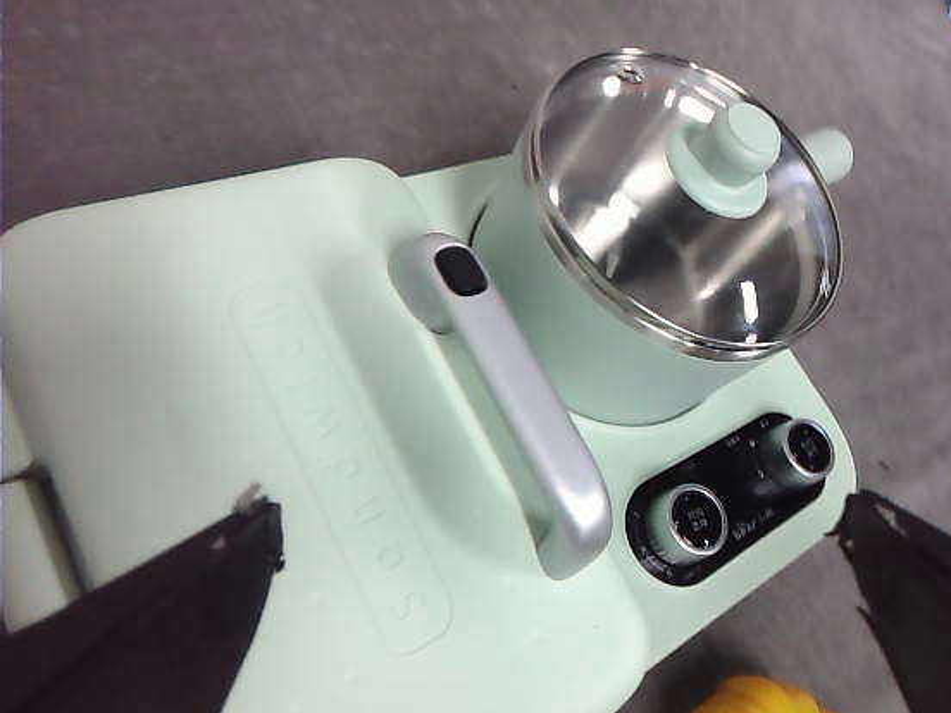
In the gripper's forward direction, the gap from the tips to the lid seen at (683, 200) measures 21.9 centimetres.
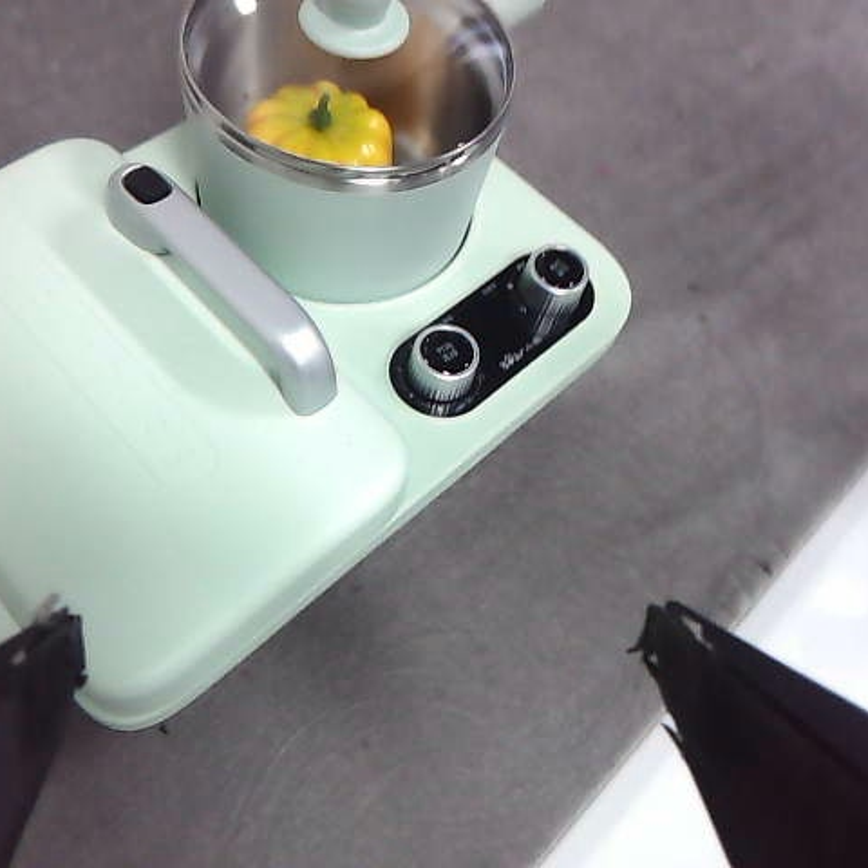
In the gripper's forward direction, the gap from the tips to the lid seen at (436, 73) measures 33.2 centimetres.
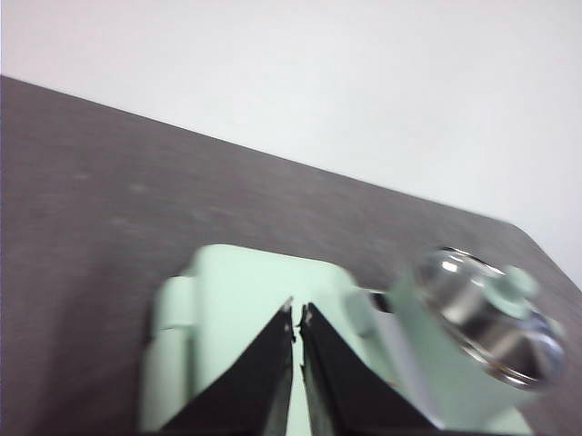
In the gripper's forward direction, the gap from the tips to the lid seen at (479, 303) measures 21.6 centimetres.
